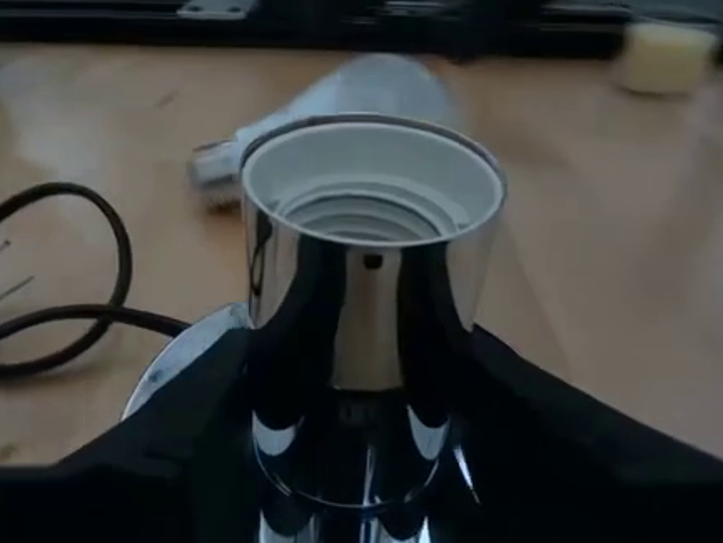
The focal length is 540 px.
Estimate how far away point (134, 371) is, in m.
0.149
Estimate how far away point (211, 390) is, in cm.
7.6
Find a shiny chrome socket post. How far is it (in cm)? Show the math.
Position in the image: (374, 191)
Opposite edges: (370, 115), (387, 517)
Span in the image = √((387 − 370)² + (517 − 115)²) = 402 px
True span ≈ 6.9 cm
Distance from the camera = focal length × true span / span in the image = 540 × 6.9 / 402 = 9.3 cm
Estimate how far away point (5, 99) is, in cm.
32.9
